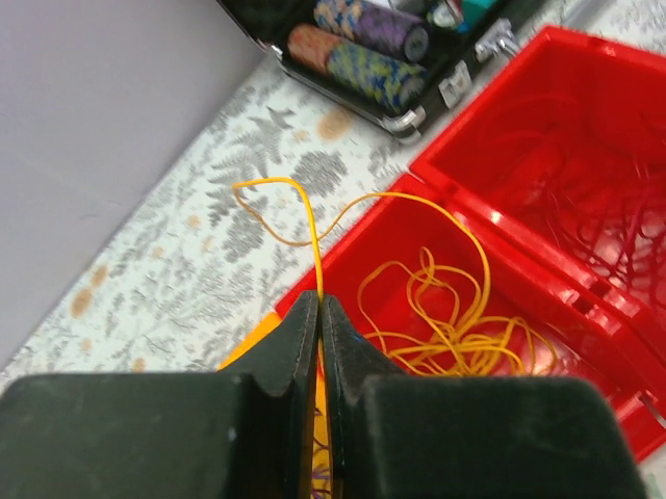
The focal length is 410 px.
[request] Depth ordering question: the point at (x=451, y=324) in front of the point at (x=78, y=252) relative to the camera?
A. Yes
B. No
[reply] A. Yes
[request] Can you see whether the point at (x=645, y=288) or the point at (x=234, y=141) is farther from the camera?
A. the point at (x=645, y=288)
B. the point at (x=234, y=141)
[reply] B. the point at (x=234, y=141)
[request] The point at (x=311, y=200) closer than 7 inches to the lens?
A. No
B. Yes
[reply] A. No
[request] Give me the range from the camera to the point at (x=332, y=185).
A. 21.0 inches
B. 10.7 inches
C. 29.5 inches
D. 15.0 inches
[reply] D. 15.0 inches
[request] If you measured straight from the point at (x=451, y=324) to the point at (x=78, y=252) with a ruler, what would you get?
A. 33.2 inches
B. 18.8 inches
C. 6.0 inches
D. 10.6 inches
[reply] B. 18.8 inches
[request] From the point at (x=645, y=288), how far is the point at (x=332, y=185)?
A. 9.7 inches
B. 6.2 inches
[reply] A. 9.7 inches
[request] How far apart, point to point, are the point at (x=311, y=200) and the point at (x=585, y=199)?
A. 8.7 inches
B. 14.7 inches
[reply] A. 8.7 inches
